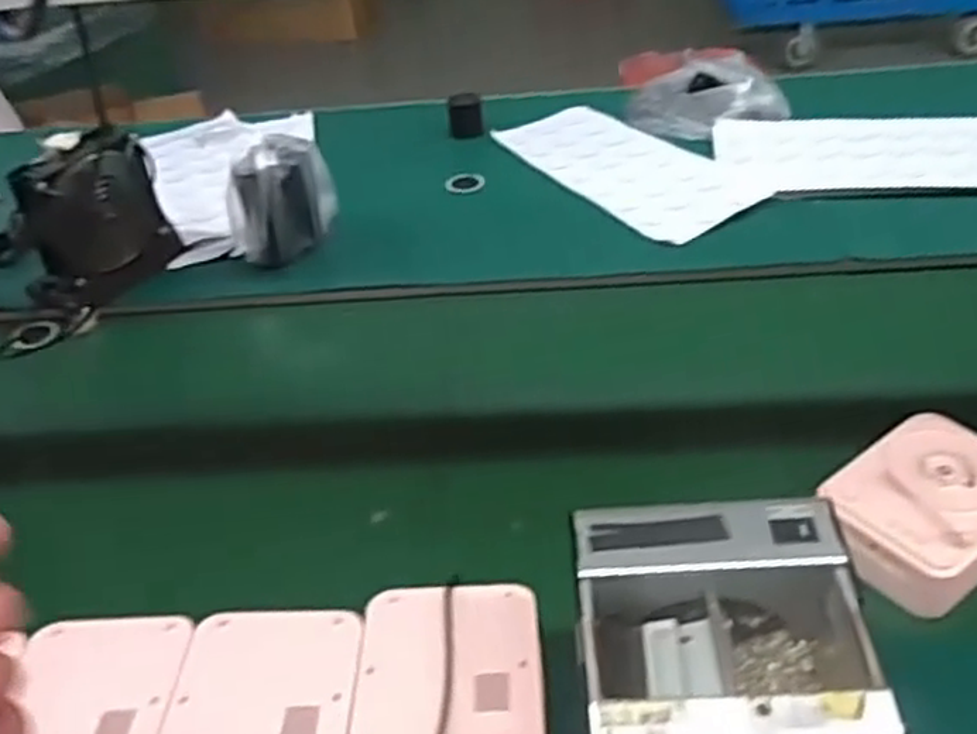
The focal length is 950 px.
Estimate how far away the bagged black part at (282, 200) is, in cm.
93.8
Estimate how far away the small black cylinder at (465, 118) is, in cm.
114.2
